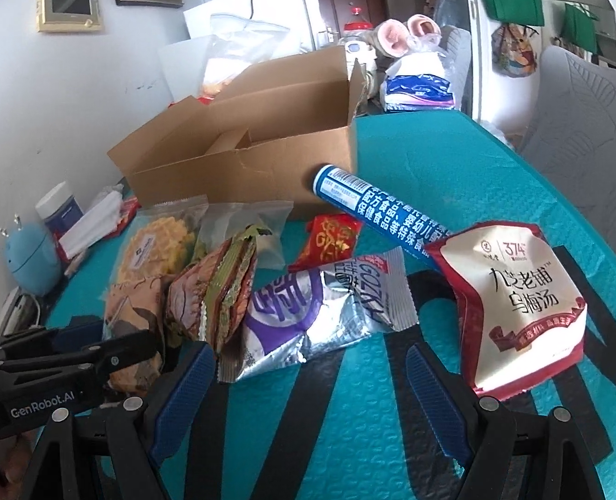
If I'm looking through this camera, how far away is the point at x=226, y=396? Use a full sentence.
The depth of the point at x=226, y=396 is 15.3 cm.

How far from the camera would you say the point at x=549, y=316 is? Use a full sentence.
Looking through the camera, the point at x=549, y=316 is about 10.3 cm away.

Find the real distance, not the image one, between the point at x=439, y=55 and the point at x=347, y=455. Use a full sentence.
The real-world distance between the point at x=439, y=55 and the point at x=347, y=455 is approximately 64.6 cm.

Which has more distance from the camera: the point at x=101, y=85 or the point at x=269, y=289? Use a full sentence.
Comparing the point at x=101, y=85 and the point at x=269, y=289, the more distant object is the point at x=101, y=85.

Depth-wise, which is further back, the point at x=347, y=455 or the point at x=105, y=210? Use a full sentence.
In terms of distance to the camera, between the point at x=347, y=455 and the point at x=105, y=210 the larger belongs to the point at x=105, y=210.

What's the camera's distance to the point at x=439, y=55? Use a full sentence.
The camera sees the point at x=439, y=55 at a depth of 43.4 cm.

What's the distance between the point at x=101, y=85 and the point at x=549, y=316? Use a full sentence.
Measured point to point, the point at x=101, y=85 and the point at x=549, y=316 are 89.7 cm apart.

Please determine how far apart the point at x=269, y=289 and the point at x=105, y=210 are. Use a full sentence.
Measured in 3D, the distance from the point at x=269, y=289 to the point at x=105, y=210 is 36.2 cm.

